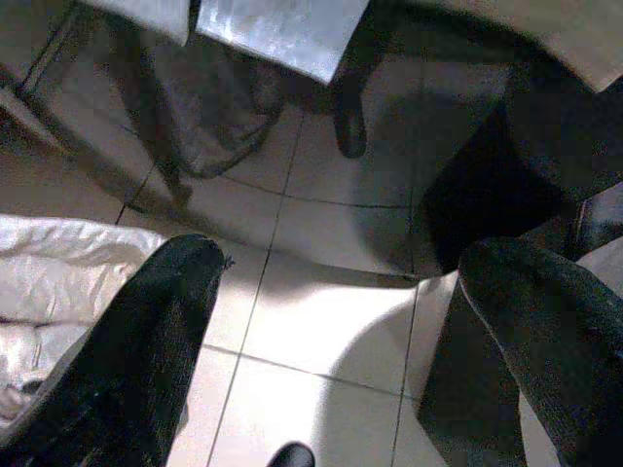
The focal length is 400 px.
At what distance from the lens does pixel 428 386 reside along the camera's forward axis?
0.633 m

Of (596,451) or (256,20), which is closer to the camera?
(596,451)

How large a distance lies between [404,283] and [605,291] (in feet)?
2.097

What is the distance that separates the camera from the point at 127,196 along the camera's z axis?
66.4 cm

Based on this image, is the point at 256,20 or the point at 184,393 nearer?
the point at 184,393

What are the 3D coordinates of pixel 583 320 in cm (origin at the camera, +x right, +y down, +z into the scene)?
(4.5, 1.5, 6.5)

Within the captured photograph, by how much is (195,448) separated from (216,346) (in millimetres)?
149

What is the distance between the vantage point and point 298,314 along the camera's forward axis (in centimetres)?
66.8

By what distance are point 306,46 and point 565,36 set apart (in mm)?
118

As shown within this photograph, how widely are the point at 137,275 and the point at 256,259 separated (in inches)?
24.74

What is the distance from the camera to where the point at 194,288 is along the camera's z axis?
0.272 feet

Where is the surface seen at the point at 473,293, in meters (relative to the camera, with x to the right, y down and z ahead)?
(0.041, 0.016, 0.099)

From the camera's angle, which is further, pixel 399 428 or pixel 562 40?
pixel 399 428

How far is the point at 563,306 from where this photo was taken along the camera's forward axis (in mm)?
69

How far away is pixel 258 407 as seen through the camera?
24.24 inches

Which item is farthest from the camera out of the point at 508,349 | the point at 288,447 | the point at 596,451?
the point at 288,447

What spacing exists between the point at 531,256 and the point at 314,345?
0.601 m

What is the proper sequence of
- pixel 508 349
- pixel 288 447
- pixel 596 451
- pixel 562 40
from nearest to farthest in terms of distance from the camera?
pixel 596 451
pixel 508 349
pixel 562 40
pixel 288 447

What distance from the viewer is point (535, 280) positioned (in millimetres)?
76

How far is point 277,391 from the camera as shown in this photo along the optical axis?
0.625 metres

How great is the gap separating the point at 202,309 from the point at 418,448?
638mm

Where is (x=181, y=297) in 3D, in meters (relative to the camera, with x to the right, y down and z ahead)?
(-0.025, 0.013, 0.076)

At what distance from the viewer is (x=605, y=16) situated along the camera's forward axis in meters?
0.163
